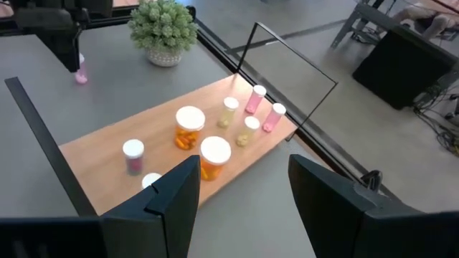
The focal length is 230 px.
To center the gripper on the cap @ (x=216, y=147), go left or right?
Left
Please say whether the small medicine bottle @ (x=190, y=117) lies to the right of the robot's hand.
No
Still short of the cap @ (x=216, y=147) after the jaws advance 4 inches straight ahead?
Yes
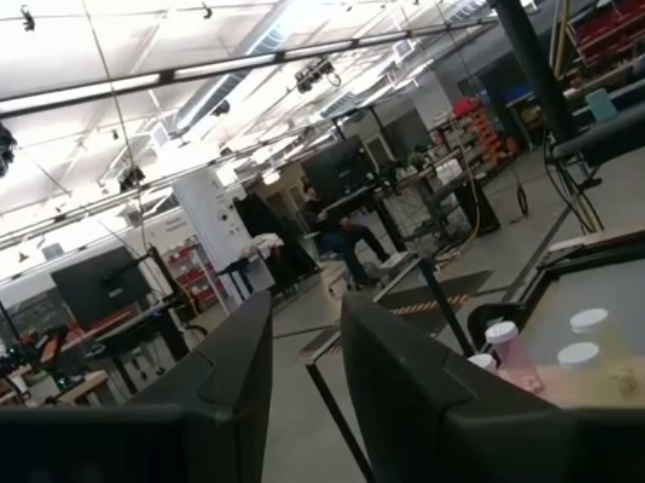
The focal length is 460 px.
To center the gripper on the small pink bottle @ (x=516, y=364), go left or right?
Right
Still short of the small pink bottle @ (x=516, y=364) after the jaws advance 4 inches straight ahead?
Yes
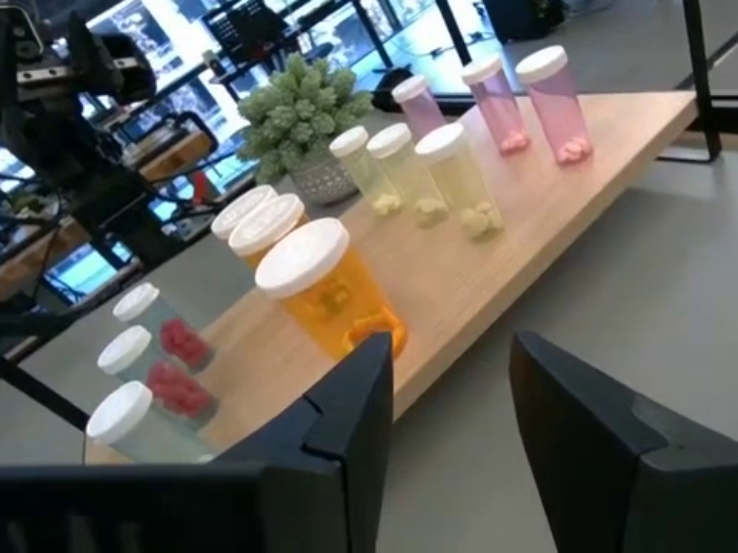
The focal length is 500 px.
To center the gripper on the small medicine bottle @ (x=314, y=275), go left or right?
Left
Still short of the small medicine bottle @ (x=314, y=275) after the jaws advance 6.1 inches straight ahead?
No
